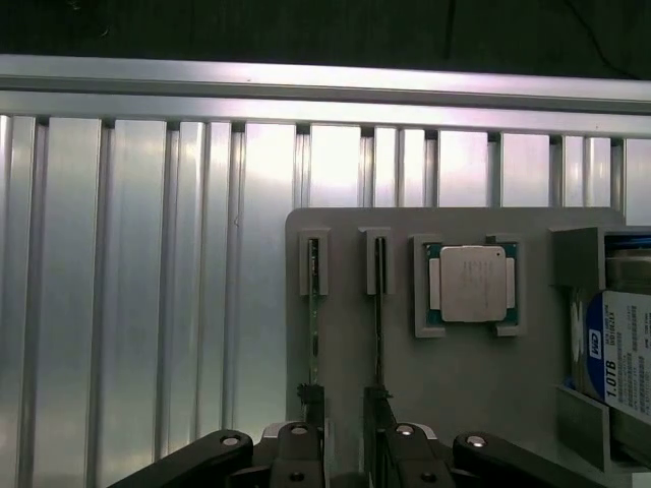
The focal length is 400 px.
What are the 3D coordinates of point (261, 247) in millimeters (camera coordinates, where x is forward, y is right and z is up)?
(242, -38, 1)

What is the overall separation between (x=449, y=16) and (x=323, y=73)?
109.7 centimetres

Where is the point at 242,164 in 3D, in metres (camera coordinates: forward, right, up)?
(0.246, -0.050, 0.052)

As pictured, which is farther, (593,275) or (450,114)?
(450,114)

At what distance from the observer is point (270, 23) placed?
1102 mm

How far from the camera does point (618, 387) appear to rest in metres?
0.197

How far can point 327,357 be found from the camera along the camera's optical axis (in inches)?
9.21

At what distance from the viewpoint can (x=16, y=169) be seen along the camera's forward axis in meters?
0.240

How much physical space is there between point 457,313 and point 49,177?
25.4 cm

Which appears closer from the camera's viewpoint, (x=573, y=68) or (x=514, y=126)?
(x=514, y=126)

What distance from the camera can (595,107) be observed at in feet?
0.843

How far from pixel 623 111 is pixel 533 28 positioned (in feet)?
3.667

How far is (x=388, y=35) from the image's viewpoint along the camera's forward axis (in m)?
1.116

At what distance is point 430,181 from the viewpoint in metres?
0.249

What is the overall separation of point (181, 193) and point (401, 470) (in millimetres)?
206

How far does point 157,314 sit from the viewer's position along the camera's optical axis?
0.788 feet

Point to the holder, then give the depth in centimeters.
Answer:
(345, 306), 23.5 centimeters

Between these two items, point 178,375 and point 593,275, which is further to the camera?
point 178,375
